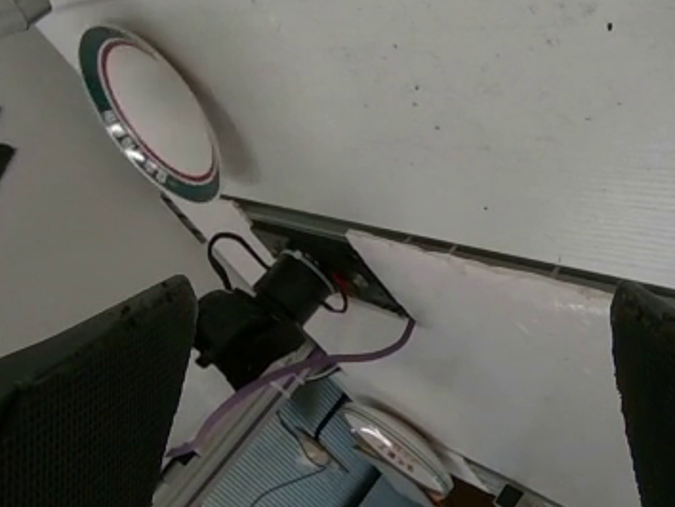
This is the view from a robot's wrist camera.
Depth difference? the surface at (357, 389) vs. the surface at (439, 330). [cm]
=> 50 cm
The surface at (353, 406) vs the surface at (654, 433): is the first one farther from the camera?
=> Yes
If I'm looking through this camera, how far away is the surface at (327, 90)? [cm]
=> 47 cm
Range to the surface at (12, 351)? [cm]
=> 93 cm
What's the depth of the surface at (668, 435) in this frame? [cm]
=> 11 cm
